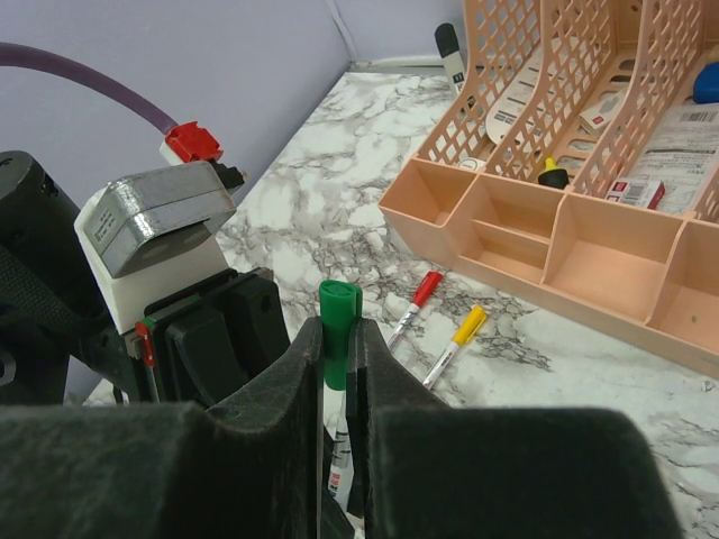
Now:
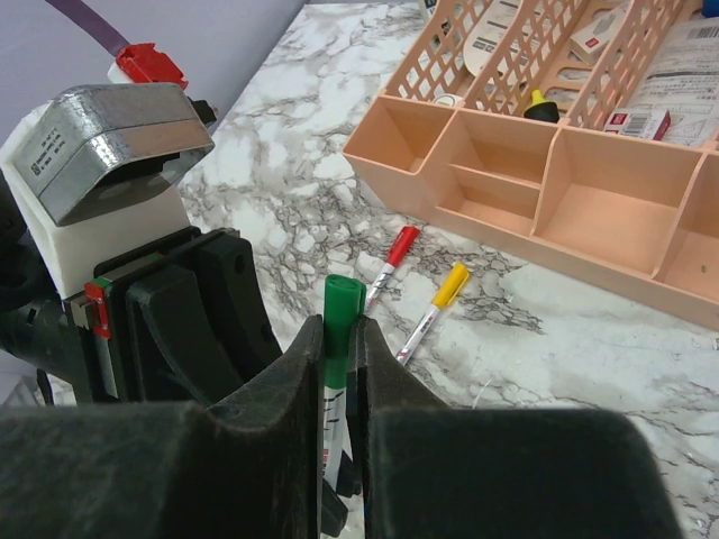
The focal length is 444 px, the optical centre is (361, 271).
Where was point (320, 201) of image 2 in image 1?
[354, 246]
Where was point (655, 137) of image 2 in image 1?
[650, 204]
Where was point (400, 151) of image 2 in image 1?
[428, 205]
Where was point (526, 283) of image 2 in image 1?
[537, 326]
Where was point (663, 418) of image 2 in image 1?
[657, 450]
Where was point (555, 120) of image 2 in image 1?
[562, 187]
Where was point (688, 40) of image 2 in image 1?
[680, 122]
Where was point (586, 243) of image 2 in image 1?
[590, 292]
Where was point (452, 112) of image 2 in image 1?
[474, 176]
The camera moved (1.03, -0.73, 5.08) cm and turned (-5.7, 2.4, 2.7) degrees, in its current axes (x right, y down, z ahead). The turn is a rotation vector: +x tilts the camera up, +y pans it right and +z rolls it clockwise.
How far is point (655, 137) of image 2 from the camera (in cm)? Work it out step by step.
Match in image 1: (650, 204)
Lens distortion: small
Corrected for the turn = (650, 204) rotated by (5.7, -2.4, -2.7) degrees = (626, 147)
Shift in x = 626 - 655 = -29 px
Pixels from centre = 626 - 361 = 265 px
Depth = (focal length * move right - pixels from centre * move ahead) / shift = (444 * 1.03 - 265 * 5.08) / (-29) = (457.32 - 1346.2) / (-29) = -888.88 / (-29) = 30.7 cm
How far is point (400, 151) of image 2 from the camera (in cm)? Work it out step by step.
Match in image 1: (428, 205)
Lens distortion: small
Corrected for the turn = (428, 205) rotated by (5.7, -2.4, -2.7) degrees = (406, 157)
Shift in x = 406 - 400 = 6 px, too small to triangulate
Depth: about 42.2 cm
